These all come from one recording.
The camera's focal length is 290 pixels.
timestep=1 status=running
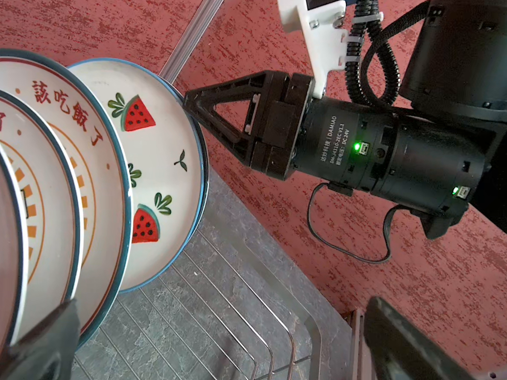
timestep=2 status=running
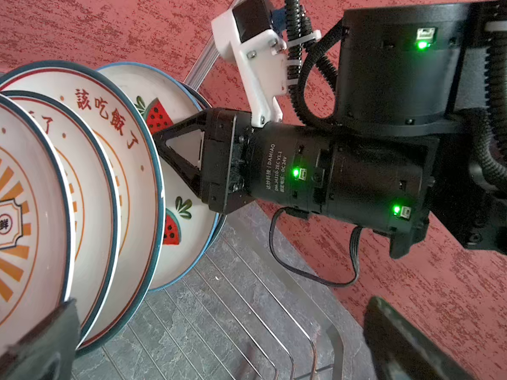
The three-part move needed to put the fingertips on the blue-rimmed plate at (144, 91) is 7 cm to the left, 1 cm up and 21 cm forward.
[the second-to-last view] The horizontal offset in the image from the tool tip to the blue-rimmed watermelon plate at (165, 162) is 5 cm to the left.
